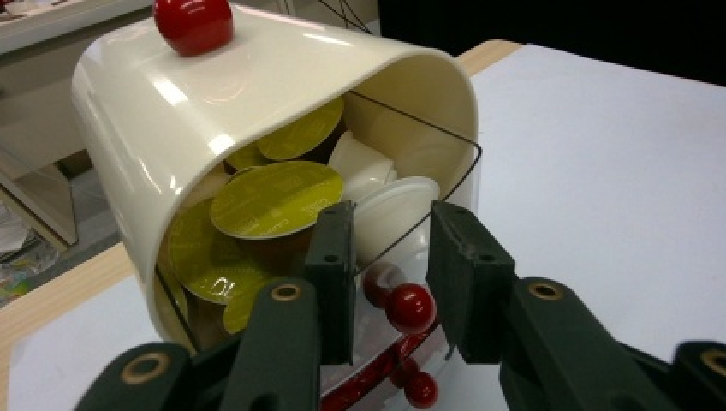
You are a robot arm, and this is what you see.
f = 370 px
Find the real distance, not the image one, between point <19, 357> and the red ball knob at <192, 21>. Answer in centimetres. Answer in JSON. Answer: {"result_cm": 35.5}
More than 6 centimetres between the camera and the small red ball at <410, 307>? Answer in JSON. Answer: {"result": true}
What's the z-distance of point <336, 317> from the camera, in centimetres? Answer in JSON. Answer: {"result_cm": 7.7}
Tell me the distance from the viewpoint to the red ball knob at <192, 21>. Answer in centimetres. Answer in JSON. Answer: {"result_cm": 12.3}
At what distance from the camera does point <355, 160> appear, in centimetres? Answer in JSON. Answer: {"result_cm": 18.1}
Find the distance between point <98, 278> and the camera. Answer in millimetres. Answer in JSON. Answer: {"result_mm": 383}
